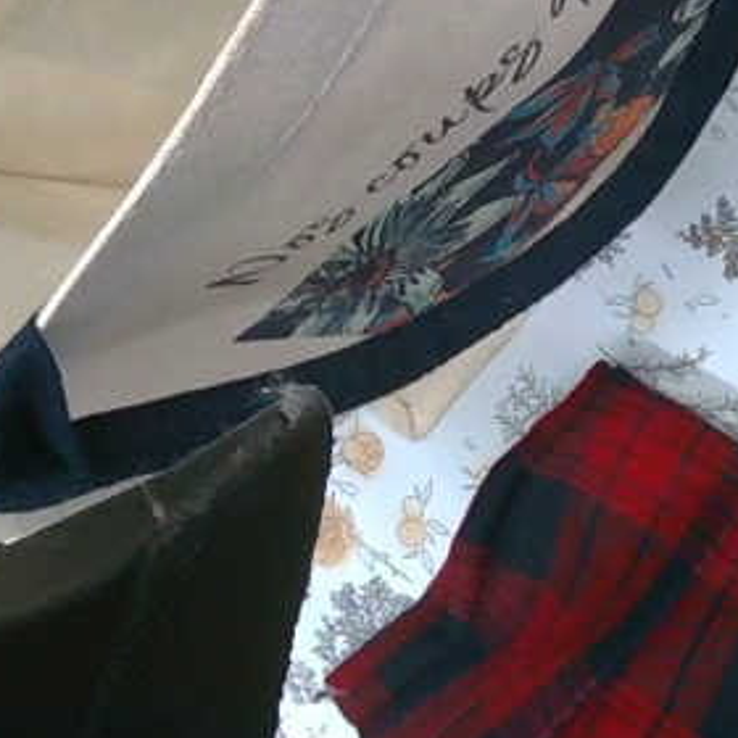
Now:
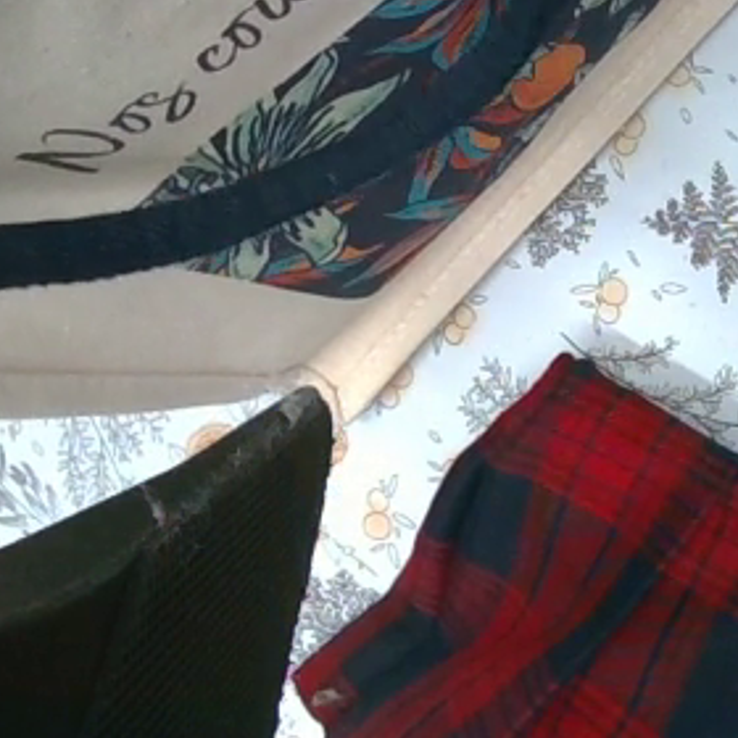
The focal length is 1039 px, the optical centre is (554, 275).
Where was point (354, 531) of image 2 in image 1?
[388, 537]
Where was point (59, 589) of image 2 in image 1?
on the gripper
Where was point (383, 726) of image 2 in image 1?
[420, 727]
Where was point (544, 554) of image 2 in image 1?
[580, 557]
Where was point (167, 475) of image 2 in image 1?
on the gripper
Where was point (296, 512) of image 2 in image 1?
on the gripper
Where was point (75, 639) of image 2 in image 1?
on the gripper
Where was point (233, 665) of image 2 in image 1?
on the gripper
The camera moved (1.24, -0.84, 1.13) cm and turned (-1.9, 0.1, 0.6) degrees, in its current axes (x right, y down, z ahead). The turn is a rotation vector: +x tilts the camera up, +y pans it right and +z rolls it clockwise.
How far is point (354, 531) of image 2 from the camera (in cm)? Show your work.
Same point in image 1: (388, 537)
Lens distortion: small
With the camera's turn undone = (388, 537) rotated by (1.9, -0.1, -0.6) degrees = (390, 502)
Parallax in x = 390 - 354 = 36 px
Pixels from centre = 390 - 554 = -164 px
Depth = (focal length * move right - pixels from centre * move ahead) / parallax = (1039 * 1.24 - (-164) * 1.13) / 36 = (1288.36 - (-185.32)) / 36 = 1473.68 / 36 = 40.9 cm
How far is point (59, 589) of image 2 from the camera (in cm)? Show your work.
Same point in image 1: it moves with the camera, so can't triangulate
Depth by eye: about 7.7 cm
